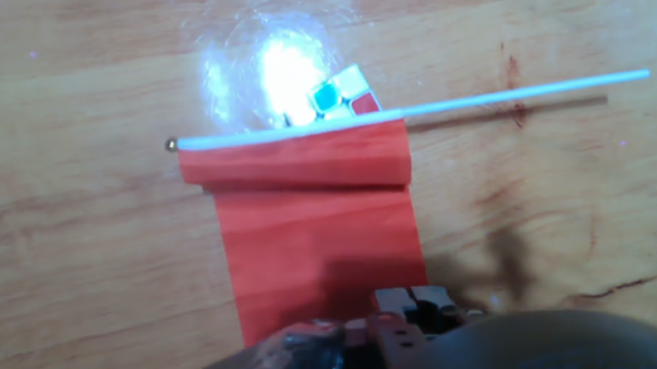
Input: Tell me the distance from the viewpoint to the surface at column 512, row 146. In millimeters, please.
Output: 417mm.
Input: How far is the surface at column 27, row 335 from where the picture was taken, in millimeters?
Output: 401mm.
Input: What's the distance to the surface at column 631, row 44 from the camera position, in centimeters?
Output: 41.7cm.
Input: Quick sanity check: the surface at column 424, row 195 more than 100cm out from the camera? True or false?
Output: False.
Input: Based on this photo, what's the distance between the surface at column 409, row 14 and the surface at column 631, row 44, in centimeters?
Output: 16.1cm.
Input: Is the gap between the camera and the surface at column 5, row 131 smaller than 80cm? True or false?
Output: True.
